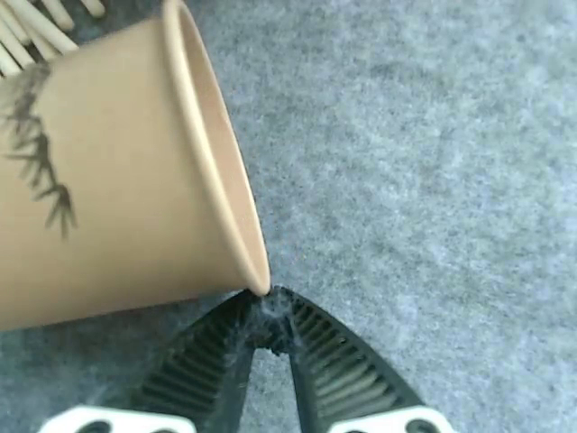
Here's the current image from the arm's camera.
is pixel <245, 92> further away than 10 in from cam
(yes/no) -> No
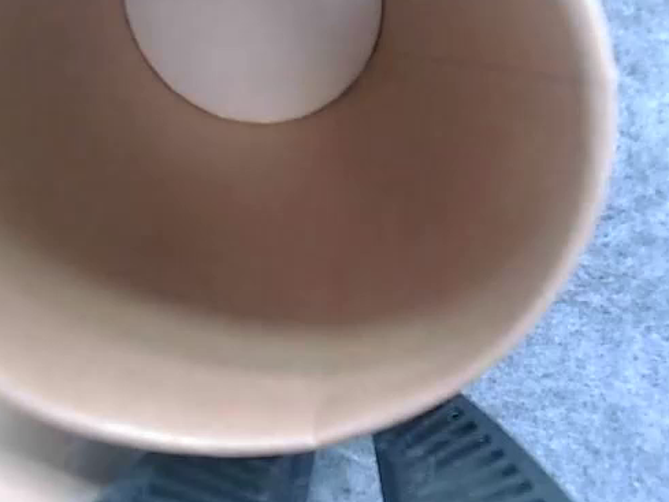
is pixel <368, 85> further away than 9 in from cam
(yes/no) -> No
